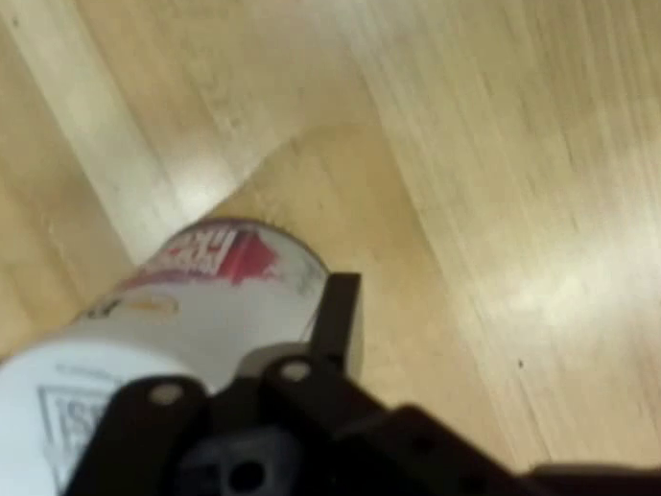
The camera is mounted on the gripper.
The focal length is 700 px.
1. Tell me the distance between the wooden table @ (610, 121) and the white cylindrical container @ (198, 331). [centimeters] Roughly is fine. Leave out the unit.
13
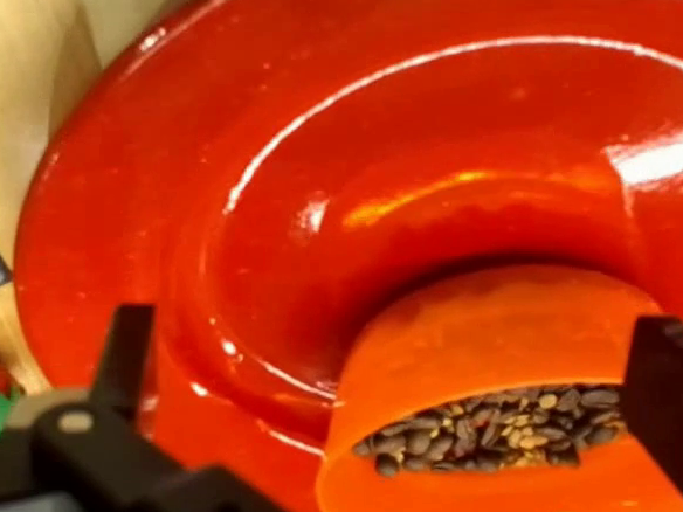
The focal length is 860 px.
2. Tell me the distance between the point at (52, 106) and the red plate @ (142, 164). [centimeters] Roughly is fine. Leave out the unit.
3
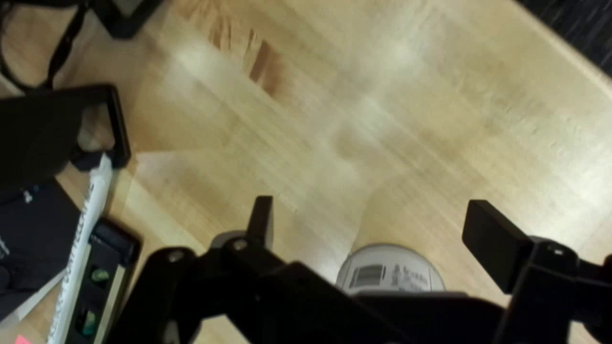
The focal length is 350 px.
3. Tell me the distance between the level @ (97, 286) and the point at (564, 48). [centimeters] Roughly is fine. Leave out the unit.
40
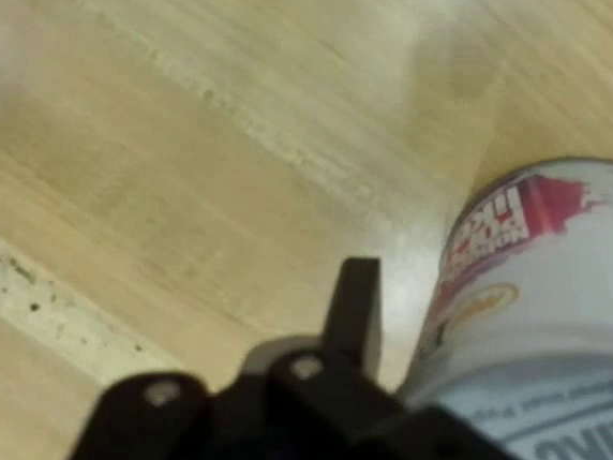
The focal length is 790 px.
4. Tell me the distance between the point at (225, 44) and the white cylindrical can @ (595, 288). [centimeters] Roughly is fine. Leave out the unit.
12
